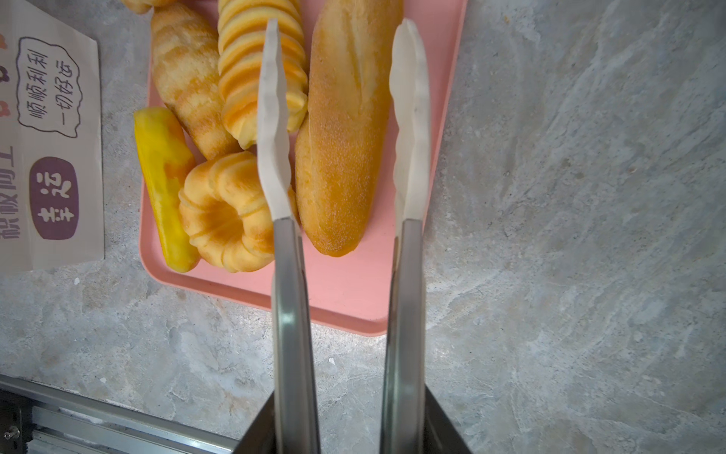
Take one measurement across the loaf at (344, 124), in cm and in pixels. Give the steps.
Real size ≈ 5.6 cm
Opposite edges: (307, 118), (386, 131)
Size in pixels = sqrt((386 - 307)^2 + (131 - 118)^2) = 80 px
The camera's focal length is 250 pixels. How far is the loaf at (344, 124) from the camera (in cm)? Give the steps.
Depth = focal length * real size / size in pixels = 250 * 5.6 / 80 = 17.5 cm
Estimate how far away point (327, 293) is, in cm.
23.6
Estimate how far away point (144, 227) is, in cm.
25.5
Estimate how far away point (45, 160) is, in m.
0.236
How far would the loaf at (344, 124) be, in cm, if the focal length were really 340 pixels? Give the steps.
Depth = focal length * real size / size in pixels = 340 * 5.6 / 80 = 23.8 cm
